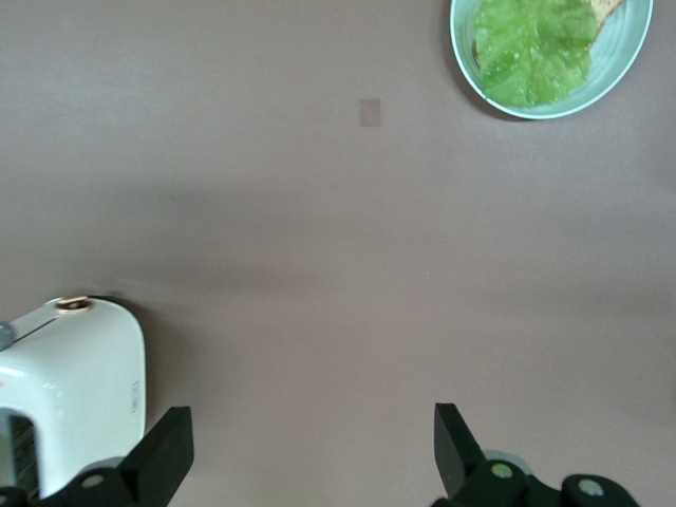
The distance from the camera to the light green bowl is 421 mm.
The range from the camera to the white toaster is 403 mm.
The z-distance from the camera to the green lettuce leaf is 403 mm.
